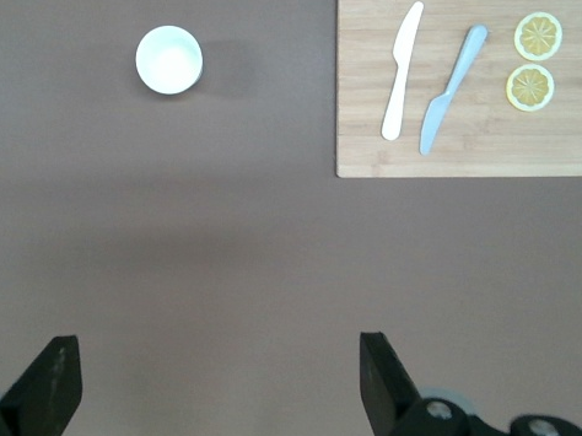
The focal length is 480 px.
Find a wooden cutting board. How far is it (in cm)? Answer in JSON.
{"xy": [486, 139], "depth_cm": 60.8}
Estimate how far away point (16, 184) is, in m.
0.65
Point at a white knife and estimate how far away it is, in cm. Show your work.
Location: (404, 41)
Edges: (387, 139), (413, 4)
Apparent span = √((413 - 387)² + (139 - 4)²) = 137 px
Physical span ≈ 17.1 cm
Depth = focal length × physical span / apparent span = 480 × 17.1 / 137 = 59.9 cm
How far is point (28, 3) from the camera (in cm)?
62.2
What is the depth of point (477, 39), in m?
0.59
